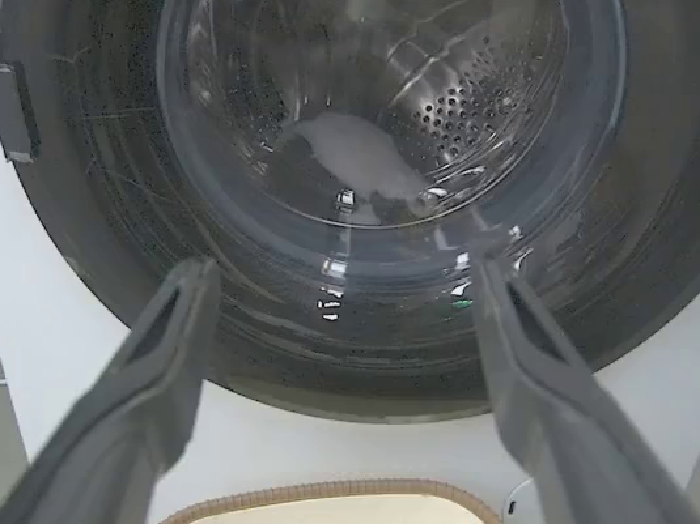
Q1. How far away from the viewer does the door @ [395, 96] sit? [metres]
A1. It's roughly 0.474 metres from the lens.

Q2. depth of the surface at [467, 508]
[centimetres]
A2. I'd estimate 54.2 centimetres.

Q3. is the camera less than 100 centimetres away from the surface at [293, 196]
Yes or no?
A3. Yes

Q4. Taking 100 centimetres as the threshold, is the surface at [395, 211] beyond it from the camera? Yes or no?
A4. No

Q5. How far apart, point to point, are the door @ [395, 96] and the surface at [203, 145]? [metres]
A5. Approximately 0.147 metres.

